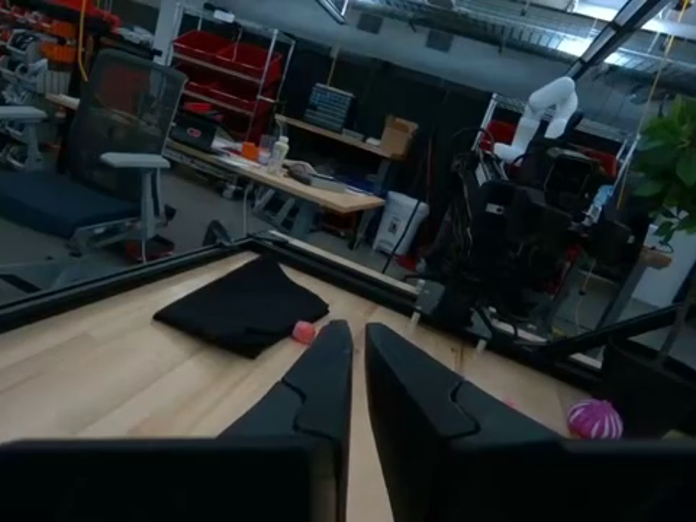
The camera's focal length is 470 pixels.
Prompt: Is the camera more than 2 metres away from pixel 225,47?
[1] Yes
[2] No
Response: [1]

